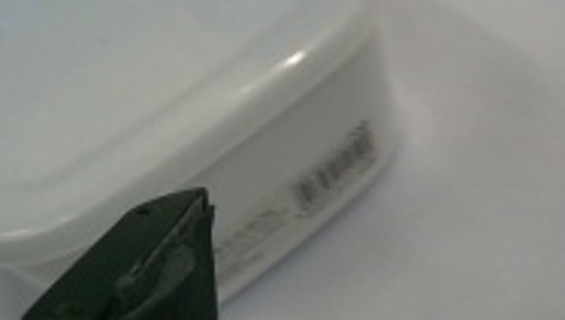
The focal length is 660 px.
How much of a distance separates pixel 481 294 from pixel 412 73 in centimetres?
8.3

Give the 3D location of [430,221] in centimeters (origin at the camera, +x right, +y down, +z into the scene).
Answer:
(4.2, 1.8, 18.2)

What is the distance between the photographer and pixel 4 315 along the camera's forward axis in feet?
0.683

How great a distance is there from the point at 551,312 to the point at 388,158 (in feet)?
0.221

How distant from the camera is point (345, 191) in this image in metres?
0.191

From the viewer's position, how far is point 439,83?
0.211 meters

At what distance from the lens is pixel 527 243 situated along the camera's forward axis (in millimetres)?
169

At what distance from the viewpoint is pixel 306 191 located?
184 mm

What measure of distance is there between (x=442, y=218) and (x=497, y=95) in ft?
0.157

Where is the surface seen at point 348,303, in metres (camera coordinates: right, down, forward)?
(0.018, 0.039, 0.175)

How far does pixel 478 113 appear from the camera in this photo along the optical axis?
19.9 centimetres

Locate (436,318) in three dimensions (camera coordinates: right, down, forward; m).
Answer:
(0.040, 0.041, 0.165)

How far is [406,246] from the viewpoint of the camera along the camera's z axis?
0.179m

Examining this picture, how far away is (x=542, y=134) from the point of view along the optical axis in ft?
0.615

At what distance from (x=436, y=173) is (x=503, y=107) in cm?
3.1

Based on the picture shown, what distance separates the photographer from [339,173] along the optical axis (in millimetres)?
188
